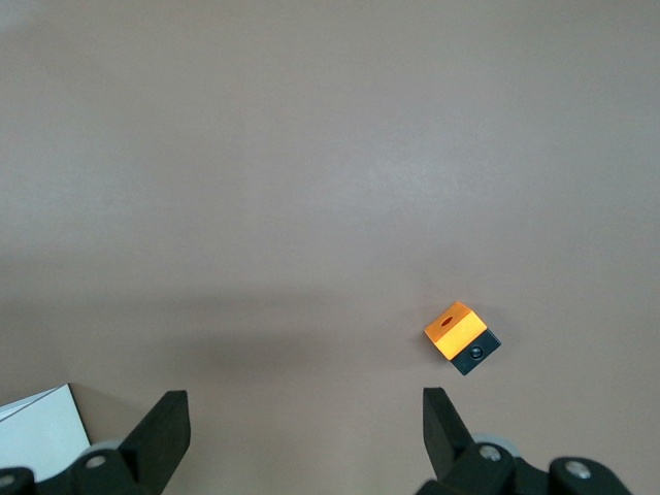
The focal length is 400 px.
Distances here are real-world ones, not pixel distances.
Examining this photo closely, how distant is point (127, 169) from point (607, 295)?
78.1cm

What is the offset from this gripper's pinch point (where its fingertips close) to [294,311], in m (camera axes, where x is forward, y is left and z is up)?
(0.471, 0.050, -0.040)

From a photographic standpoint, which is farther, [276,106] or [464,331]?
[276,106]

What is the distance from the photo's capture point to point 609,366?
627mm

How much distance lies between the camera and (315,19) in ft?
1.98

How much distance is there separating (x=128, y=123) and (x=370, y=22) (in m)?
0.41

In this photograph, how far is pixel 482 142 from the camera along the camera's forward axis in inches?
23.98

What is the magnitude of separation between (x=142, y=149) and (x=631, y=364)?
84.3 centimetres

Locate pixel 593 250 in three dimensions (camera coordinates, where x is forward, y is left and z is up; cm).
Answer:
(61.5, -40.6, -0.1)

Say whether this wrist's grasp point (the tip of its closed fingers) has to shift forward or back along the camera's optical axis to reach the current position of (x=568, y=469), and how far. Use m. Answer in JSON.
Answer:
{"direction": "back", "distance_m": 0.068}

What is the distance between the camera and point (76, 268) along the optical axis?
639 mm

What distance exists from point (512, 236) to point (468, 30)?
32.0 cm

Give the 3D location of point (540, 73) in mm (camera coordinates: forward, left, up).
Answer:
(600, -316, 266)

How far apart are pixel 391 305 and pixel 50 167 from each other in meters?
0.59

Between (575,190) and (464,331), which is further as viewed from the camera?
(575,190)

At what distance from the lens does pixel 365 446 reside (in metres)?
0.65

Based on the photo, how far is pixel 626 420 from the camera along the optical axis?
2.073 ft

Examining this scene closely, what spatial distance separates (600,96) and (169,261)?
2.340 feet

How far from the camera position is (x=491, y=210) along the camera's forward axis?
616 mm

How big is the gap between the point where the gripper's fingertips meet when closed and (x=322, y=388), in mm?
507

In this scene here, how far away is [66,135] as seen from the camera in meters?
0.63

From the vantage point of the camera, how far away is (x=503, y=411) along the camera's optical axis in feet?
2.09

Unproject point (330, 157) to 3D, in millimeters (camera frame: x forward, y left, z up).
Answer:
(617, 3, 142)

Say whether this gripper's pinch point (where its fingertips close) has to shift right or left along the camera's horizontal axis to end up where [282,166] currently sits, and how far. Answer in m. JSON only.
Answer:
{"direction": "left", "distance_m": 0.068}
